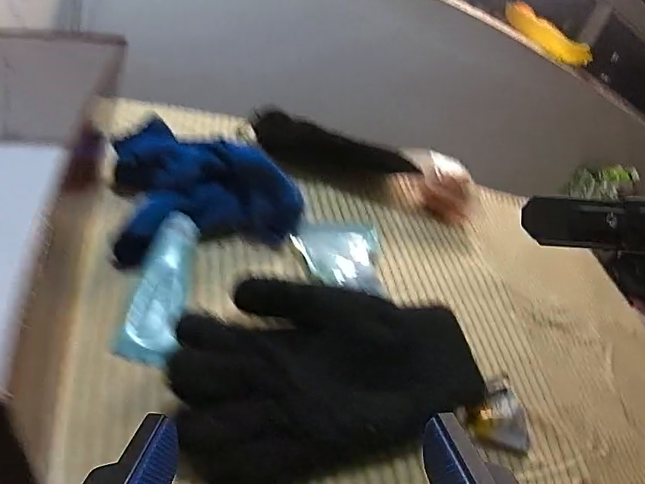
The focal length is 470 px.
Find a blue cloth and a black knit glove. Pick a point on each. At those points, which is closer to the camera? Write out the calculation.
Blue cloth: pixel (220, 183), depth ≈ 31.1 cm
Black knit glove: pixel (313, 396), depth ≈ 24.3 cm
Comparison: 24.3 < 31.1
Closer to the camera: black knit glove
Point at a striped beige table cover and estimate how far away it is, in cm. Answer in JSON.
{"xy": [617, 453], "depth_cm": 32.1}
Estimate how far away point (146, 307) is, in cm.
25.8
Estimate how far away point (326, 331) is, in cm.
27.2
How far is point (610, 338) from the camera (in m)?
0.44
